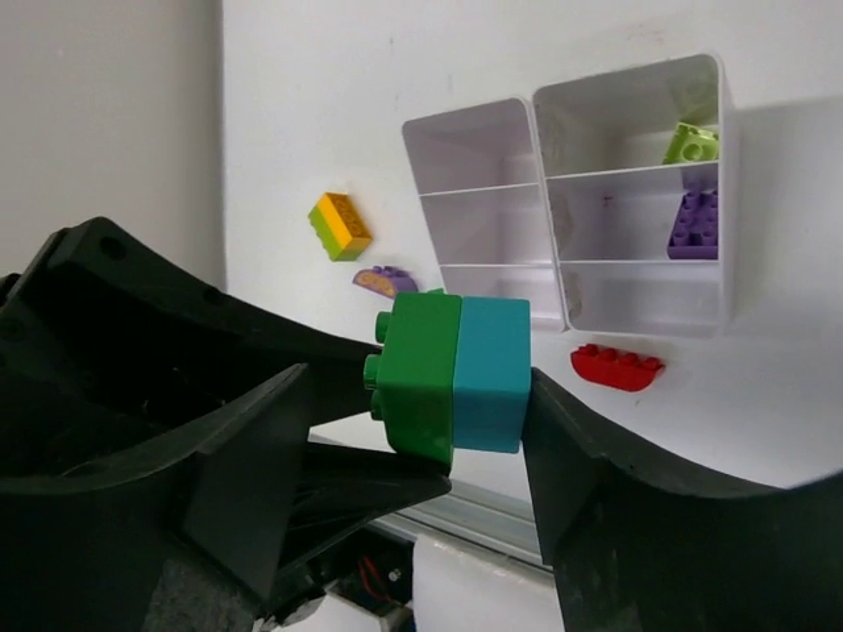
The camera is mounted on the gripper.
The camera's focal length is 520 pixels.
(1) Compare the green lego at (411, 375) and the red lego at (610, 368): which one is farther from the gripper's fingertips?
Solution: the red lego
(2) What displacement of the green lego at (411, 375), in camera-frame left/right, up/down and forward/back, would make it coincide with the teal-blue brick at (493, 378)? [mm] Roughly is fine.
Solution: right by 20 mm / down by 1 mm / back by 1 mm
